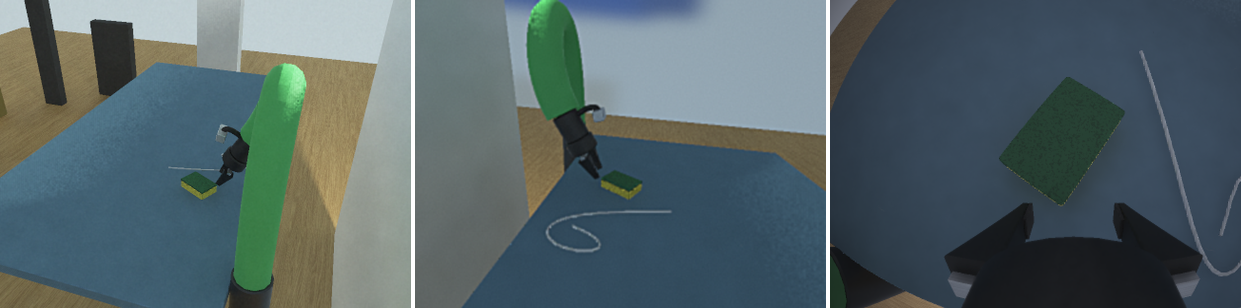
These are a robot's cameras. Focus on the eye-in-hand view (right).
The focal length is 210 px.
what's the real distance the sponge near (1062, 139) to the spot at pixel (875, 96)
Answer in cm. A rough figure will do.
About 27 cm
What depth would a depth sensor at the camera report for the sponge near (1062, 139), in cm? A rough figure will do.
About 15 cm
Tell me the distance from the viewpoint to the spot at pixel (861, 206). Answer in cm. A rough figure will do.
About 19 cm
How much distance lies between the spot at pixel (1206, 117) and the spot at pixel (861, 206), point to point, in cm? A rough figure will do.
About 41 cm
Am I right that the spot at pixel (1216, 29) is closer to the camera than the spot at pixel (1155, 123), or not? (yes/no)
No
What's the z-distance of the spot at pixel (870, 105) from the camera, in cm? A rough figure will do.
About 23 cm
The spot at pixel (875, 96) is how far from the camera, in cm? A rough figure will do.
About 23 cm
